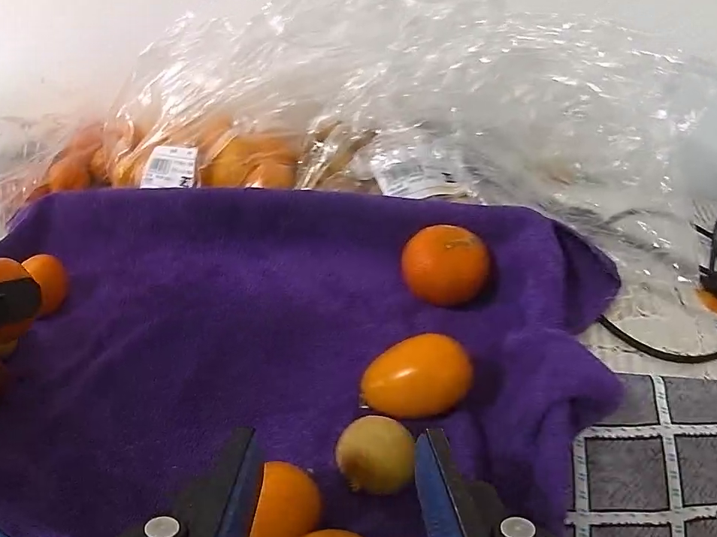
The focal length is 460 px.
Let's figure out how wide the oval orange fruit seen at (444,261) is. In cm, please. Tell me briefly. About 4.2cm across.
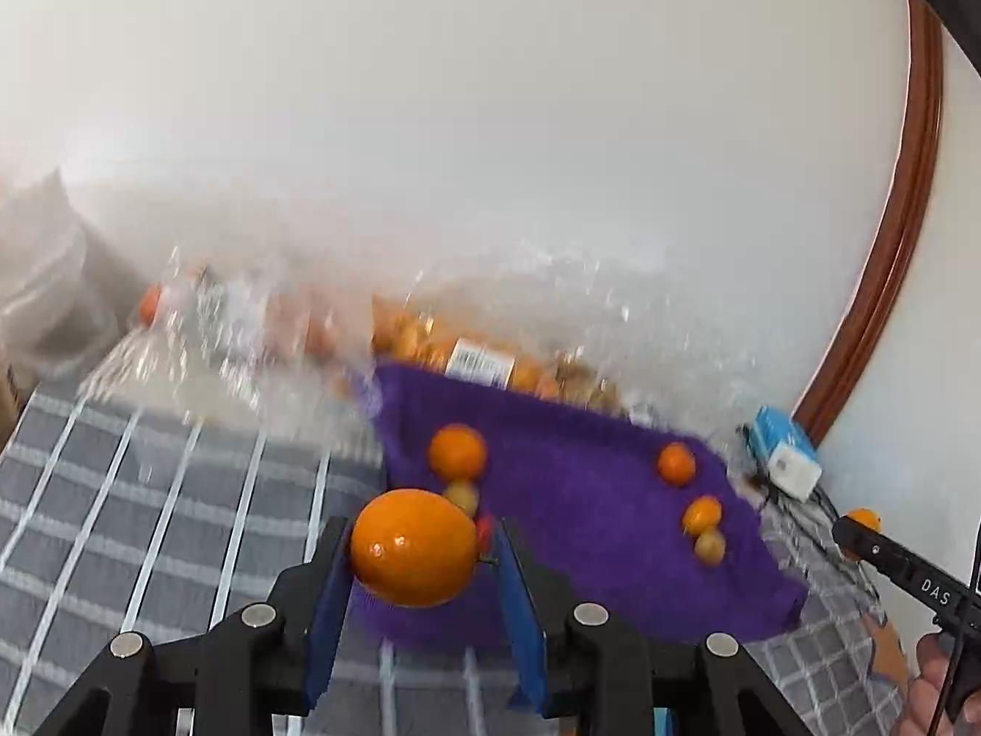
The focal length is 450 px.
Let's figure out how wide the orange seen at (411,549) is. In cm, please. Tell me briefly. About 3.1cm across.
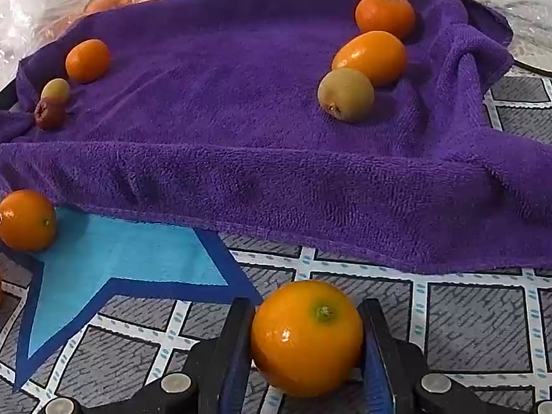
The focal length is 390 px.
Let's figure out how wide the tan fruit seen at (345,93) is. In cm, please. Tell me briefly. About 2.7cm across.
